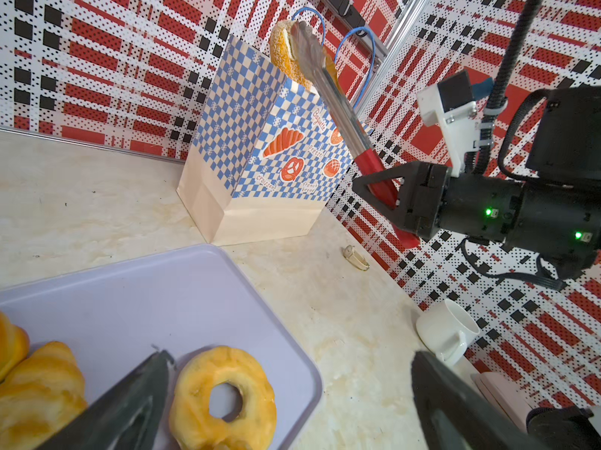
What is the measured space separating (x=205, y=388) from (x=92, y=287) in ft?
0.547

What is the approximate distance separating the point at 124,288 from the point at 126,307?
0.081 ft

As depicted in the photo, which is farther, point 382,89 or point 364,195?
point 382,89

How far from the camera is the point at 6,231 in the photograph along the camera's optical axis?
27.1cm

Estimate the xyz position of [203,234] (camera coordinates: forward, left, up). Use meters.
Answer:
(0.434, 0.168, -0.016)

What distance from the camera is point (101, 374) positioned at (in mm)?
225

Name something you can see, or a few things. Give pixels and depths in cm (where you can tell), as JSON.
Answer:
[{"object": "ring doughnut", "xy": [190, 389]}, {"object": "white cup", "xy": [443, 330], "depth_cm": 52.4}]

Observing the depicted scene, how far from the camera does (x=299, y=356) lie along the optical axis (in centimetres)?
35.3

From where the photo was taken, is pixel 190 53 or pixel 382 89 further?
pixel 382 89

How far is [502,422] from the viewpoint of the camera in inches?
2.58

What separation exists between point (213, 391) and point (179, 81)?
1.811ft

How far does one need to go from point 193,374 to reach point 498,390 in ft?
1.972

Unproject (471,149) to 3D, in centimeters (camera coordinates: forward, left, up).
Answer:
(25.4, -16.6, 6.9)

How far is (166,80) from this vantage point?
51.6 cm

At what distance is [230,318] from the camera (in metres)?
0.340

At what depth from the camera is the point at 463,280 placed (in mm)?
675

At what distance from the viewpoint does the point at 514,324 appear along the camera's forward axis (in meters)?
0.610

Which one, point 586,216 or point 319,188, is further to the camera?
point 319,188
